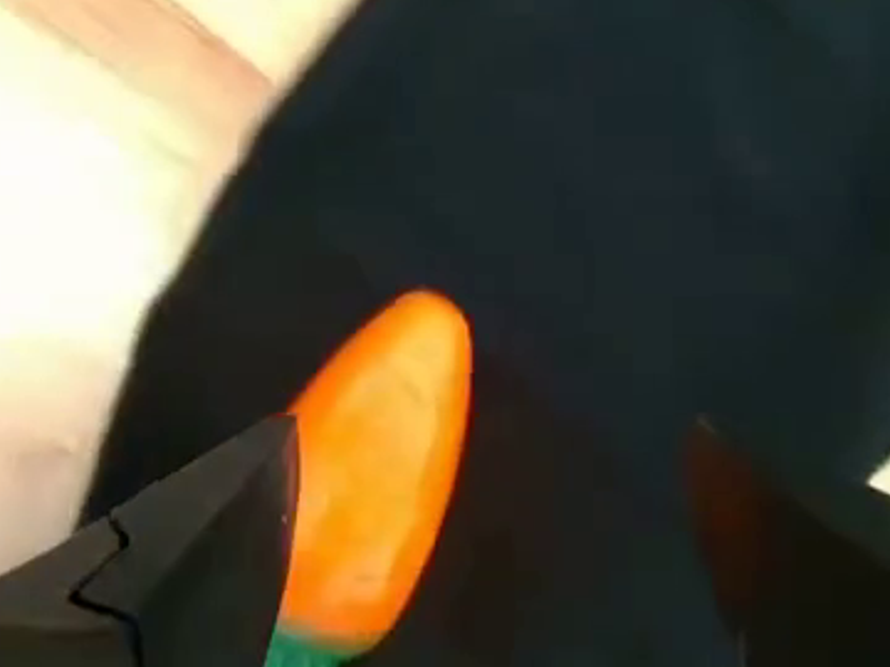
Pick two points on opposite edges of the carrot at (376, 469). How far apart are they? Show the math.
Actual size ≈ 6.5 cm
Opposite edges: (366, 649), (386, 306)
Size in pixels = √((386 - 366)² + (649 - 306)²) = 344 px
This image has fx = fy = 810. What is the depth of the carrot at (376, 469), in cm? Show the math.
Distance from the camera = focal length × actual size / size in pixels = 810 × 6.5 / 344 = 15.3 cm
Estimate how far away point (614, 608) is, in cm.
16.9
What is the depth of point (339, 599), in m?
0.144
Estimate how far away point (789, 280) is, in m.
0.184
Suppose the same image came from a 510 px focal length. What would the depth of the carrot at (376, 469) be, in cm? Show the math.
Distance from the camera = focal length × actual size / size in pixels = 510 × 6.5 / 344 = 9.6 cm
